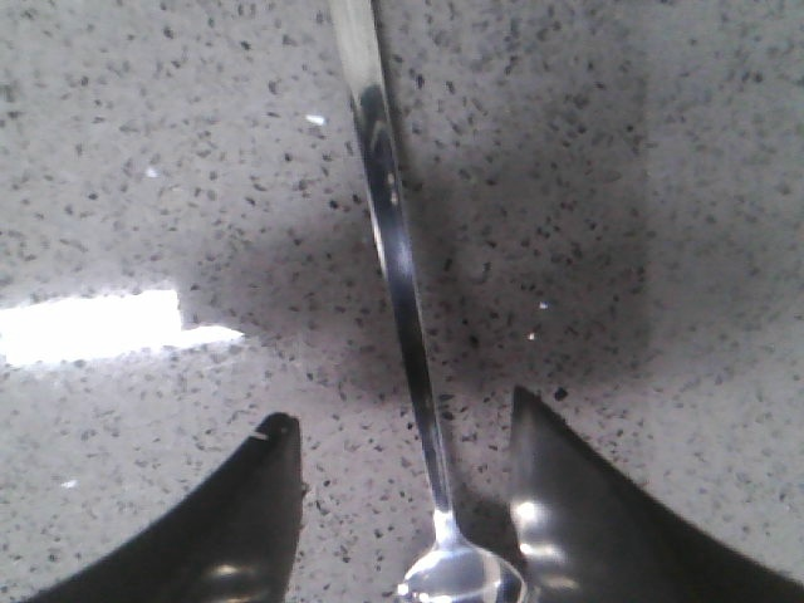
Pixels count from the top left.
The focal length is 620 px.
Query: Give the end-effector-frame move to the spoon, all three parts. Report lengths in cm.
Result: right: 1.3 centimeters, down: 6.1 centimeters, forward: 3.3 centimeters
